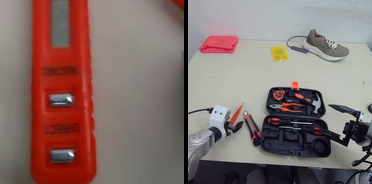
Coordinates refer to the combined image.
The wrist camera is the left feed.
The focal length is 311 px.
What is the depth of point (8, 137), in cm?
9.9
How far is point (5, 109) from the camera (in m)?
0.10
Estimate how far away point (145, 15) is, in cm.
11.3
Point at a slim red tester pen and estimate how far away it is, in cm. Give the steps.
Position in the image: (61, 54)
Endpoints: (32, 21), (88, 21)
Size in the image = 88 − 32 = 56 px
Actual size ≈ 1.8 cm
Depth = focal length × actual size / size in the image = 311 × 1.8 / 56 = 10.0 cm
